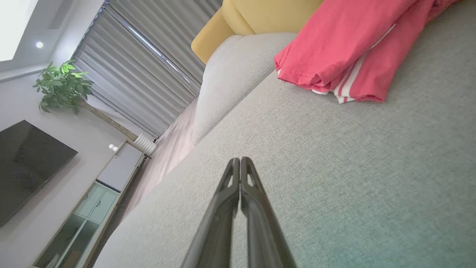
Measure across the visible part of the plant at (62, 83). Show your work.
True size ≈ 67.9 cm
Edges: (61, 107), (64, 62)
Size in the image = sqrt((64 - 61)^2 + (107 - 62)^2) = 45 px
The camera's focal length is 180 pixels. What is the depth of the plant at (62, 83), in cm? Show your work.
Depth = focal length * true size / size in the image = 180 * 67.9 / 45 = 271.6 cm
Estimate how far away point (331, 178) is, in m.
0.16
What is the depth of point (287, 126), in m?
0.23
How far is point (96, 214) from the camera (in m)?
1.93
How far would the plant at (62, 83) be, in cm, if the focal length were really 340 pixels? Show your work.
Depth = focal length * true size / size in the image = 340 * 67.9 / 45 = 513.0 cm
